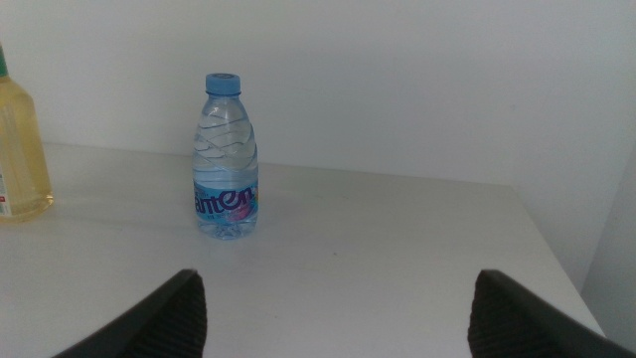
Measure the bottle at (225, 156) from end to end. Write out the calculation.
Actual size ≈ 17.1 cm
Opposite edges: (225, 74), (225, 239)
Size in the image = 239 − 74 = 165 px
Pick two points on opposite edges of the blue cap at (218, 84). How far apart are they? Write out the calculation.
Actual size ≈ 3.2 cm
Opposite edges: (206, 84), (239, 84)
Size in the image = 239 − 206 = 33 px
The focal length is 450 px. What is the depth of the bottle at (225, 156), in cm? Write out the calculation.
Depth = focal length × actual size ÷ size in the image = 450 × 17.1 ÷ 165 = 46.6 cm
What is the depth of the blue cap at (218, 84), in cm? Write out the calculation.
Depth = focal length × actual size ÷ size in the image = 450 × 3.2 ÷ 33 = 43.6 cm
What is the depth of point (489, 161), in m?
0.644
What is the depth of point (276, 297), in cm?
40.0
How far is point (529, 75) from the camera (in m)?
0.588
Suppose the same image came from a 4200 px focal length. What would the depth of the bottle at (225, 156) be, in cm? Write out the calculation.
Depth = focal length × actual size ÷ size in the image = 4200 × 17.1 ÷ 165 = 435.3 cm
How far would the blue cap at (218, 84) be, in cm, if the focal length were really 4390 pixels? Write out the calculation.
Depth = focal length × actual size ÷ size in the image = 4390 × 3.2 ÷ 33 = 425.7 cm
